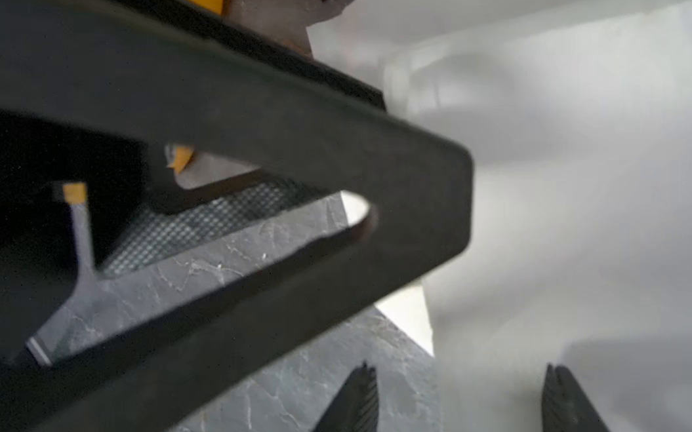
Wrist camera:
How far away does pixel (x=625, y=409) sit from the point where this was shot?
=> 9.8 cm
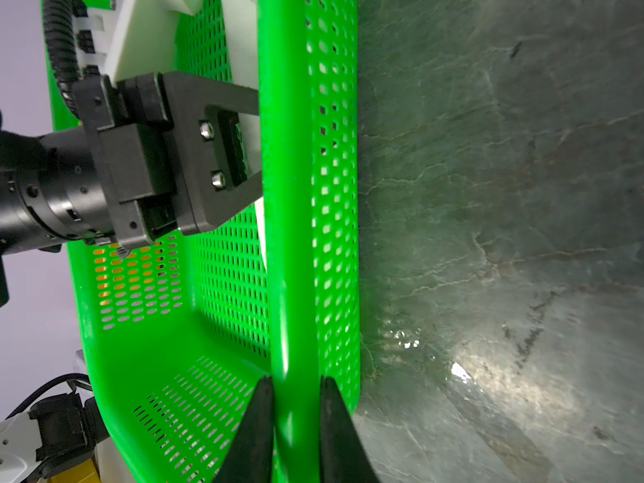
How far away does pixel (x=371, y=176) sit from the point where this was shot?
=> 16.6 cm
